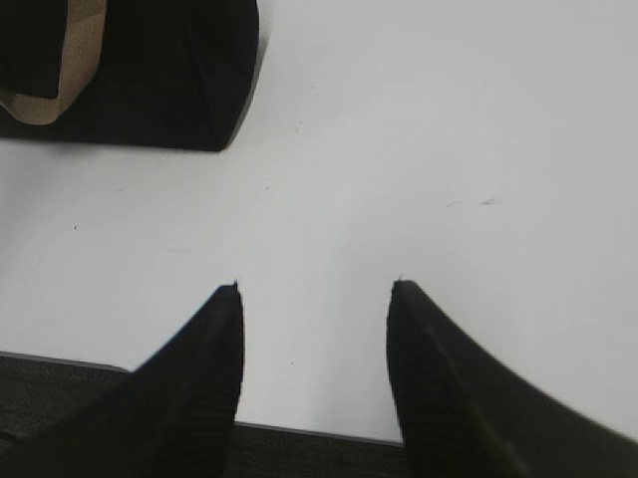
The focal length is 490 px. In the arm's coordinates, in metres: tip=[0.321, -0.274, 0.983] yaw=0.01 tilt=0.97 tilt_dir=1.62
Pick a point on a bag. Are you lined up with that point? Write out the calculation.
Bag: pixel (170, 81)
Where the gripper would land if it went straight down: (331, 436)
Gap right in the image ~ -0.107 m
Gap up in the image ~ 0.231 m
Image right, in the arm's axes = (cos(yaw), sin(yaw)) = (cos(0.01), sin(0.01)) = (1.000, 0.010)
Image up, in the arm's axes = (-sin(yaw), cos(yaw)) = (-0.010, 1.000)
Move = gap right * image right + gap up * image up = -0.107 * (1.000, 0.010) + 0.231 * (-0.010, 1.000) = (-0.109, 0.230) m
Target = tip + move = (0.321, -0.274) + (-0.109, 0.230) = (0.212, -0.044) m
Length of the move = sqrt((-0.109)**2 + 0.230**2) = 0.255 m
Lined up (within 0.02 m)? 0.255 >= 0.02, so no
